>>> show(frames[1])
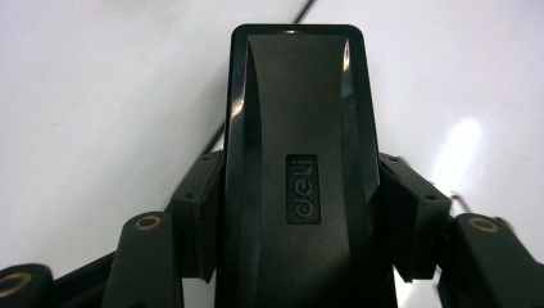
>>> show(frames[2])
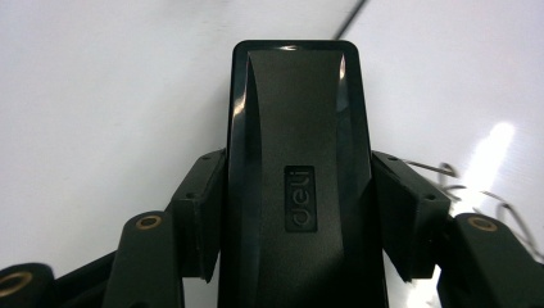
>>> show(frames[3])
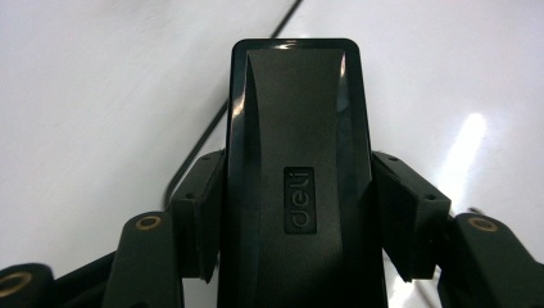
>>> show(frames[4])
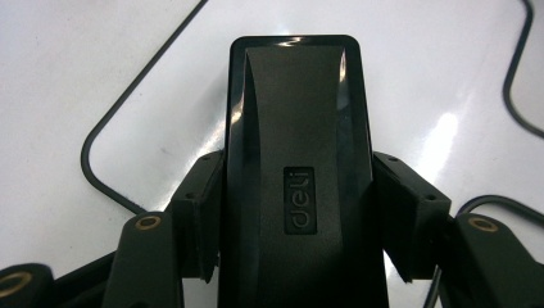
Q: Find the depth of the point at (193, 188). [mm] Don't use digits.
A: seventy millimetres
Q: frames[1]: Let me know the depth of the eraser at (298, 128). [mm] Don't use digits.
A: eighty-one millimetres
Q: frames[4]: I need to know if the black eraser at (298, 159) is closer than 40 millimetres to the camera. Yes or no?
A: no
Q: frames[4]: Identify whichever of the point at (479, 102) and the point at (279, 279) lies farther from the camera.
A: the point at (479, 102)
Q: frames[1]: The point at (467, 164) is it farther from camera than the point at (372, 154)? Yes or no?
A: yes
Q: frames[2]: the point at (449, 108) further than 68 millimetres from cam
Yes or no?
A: yes
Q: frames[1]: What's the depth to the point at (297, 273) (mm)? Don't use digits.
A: sixty-nine millimetres
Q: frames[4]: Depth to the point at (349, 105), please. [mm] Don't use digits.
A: eighty-seven millimetres
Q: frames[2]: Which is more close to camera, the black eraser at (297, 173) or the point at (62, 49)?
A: the black eraser at (297, 173)
